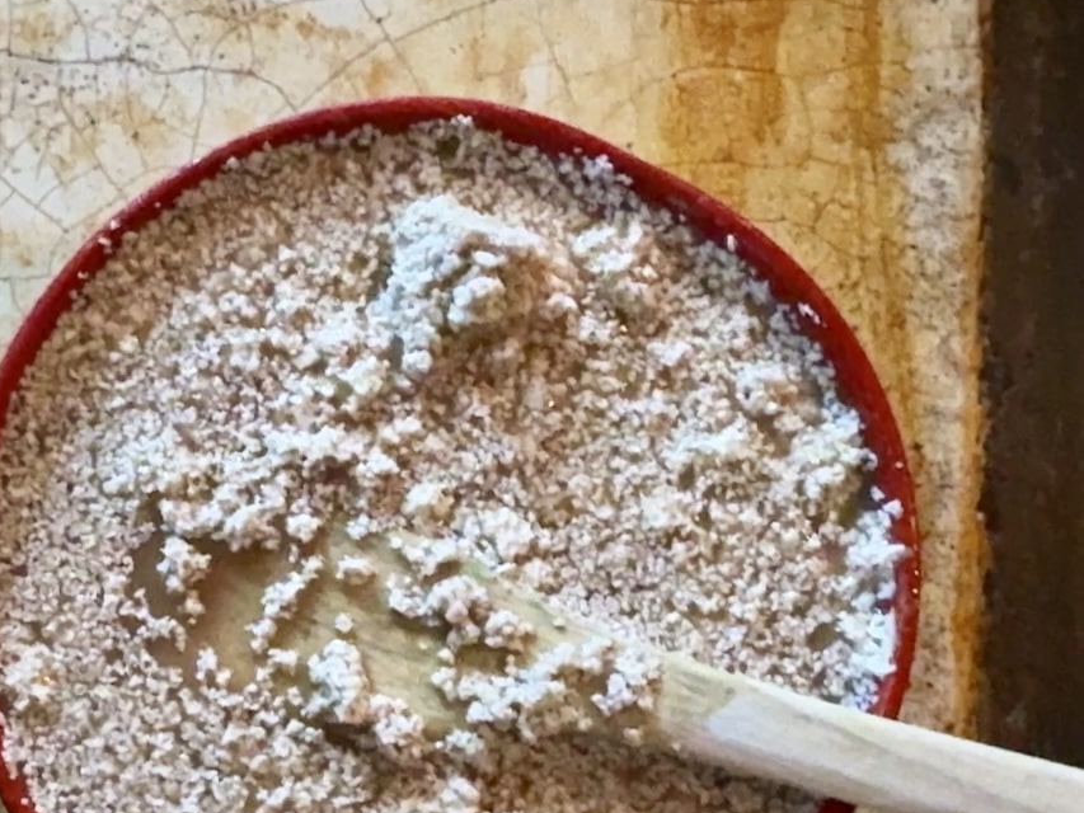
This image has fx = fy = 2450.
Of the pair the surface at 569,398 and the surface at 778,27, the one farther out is the surface at 778,27.
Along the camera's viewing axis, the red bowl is 41.2cm out.
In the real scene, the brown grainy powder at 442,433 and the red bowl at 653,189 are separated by 5.5cm, point to point.
